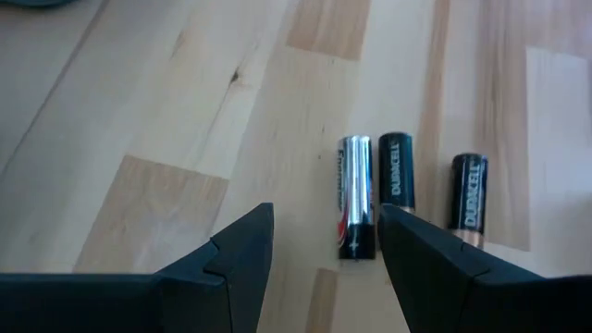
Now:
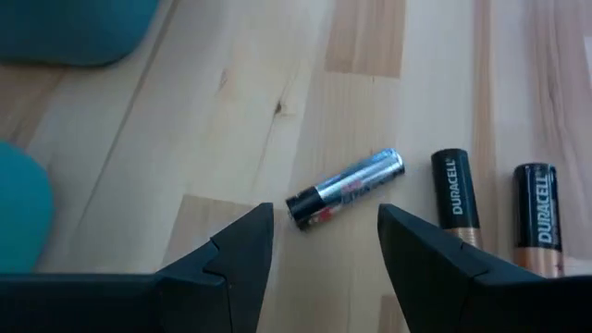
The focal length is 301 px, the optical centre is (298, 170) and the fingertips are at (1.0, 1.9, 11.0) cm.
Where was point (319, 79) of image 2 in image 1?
[280, 53]
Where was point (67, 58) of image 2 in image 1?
out of view
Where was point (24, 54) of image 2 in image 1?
out of view
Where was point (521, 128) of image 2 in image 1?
[464, 119]
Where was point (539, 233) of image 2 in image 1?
[466, 217]
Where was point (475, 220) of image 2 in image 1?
[412, 201]
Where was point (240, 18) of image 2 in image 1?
out of view
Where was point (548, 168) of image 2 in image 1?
[482, 159]
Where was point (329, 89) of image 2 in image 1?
[289, 64]
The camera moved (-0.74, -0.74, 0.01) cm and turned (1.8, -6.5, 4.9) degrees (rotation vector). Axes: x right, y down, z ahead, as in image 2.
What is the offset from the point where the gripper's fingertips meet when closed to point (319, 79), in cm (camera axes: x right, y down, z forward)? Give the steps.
Same point in image 1: (280, 53)
Lens distortion: small
Without the rotation = (280, 53) rotated by (-1.8, 6.5, -4.9) degrees = (305, 64)
Disparity in y = 64 - 79 = -15 px
Pixels from centre = 64 - 170 = -106 px
Depth = (focal length * move down - pixels from centre * move ahead) / disparity = (301 * (-0.74) - (-106) * 0.01) / (-15) = (-222.74 - (-1.06)) / (-15) = -221.68 / (-15) = 14.8 cm
Right of the camera = (x - centre x) * depth / focal length = (319 - 298) * 14.8 / 301 = 1.0 cm
Down from the camera = (y - centre y) * depth / focal length = (79 - 170) * 14.8 / 301 = -4.5 cm
From the fingertips = (right, down, depth) - fingertips = (1.0, -4.5, 14.8) - (1.0, 1.9, 11.0) = (0.0, -6.4, 3.8) cm
Between the fingers? no
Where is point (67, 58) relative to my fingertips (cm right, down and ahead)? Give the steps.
Same point in image 1: out of view, so can't triangulate
Depth by eye: about 14.9 cm
Right of the camera: about -11.6 cm
Down from the camera: about -5.6 cm
From the fingertips = (right, down, depth) - fingertips = (-11.6, -5.6, 14.9) - (1.0, 1.9, 11.0) = (-12.6, -7.5, 3.9) cm
Between the fingers? no
